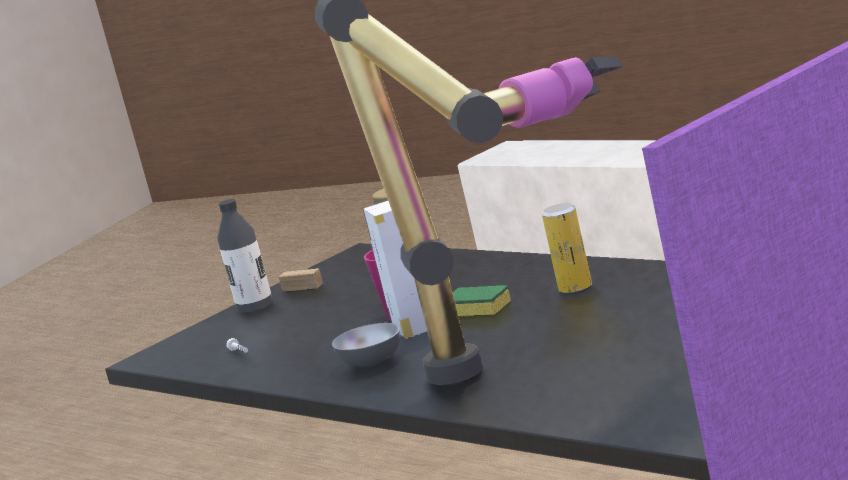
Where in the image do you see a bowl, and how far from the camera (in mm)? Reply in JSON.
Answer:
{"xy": [367, 344], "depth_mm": 2822}

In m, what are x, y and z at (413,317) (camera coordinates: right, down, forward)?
(-0.016, 0.119, 2.848)

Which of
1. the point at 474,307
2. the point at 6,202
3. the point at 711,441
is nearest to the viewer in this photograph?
the point at 711,441

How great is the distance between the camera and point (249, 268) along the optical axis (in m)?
3.165

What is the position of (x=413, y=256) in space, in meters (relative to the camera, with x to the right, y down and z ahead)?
(-0.014, 0.023, 2.557)

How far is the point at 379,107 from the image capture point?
251.1 centimetres

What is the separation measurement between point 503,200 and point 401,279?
167.4 cm

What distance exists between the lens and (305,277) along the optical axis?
3223 mm

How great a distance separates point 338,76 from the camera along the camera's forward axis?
24.143 feet

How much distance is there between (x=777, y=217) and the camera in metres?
2.203

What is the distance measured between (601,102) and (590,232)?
259.7 centimetres

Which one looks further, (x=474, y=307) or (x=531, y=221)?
(x=531, y=221)

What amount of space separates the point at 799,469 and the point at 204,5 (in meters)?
5.597

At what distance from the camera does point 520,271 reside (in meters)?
3.044

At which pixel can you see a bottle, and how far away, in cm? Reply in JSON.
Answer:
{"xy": [242, 260], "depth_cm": 315.9}

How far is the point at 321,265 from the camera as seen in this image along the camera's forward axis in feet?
11.018

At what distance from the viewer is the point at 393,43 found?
2455mm

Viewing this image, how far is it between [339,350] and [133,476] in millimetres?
2314

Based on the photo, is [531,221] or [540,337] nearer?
[540,337]
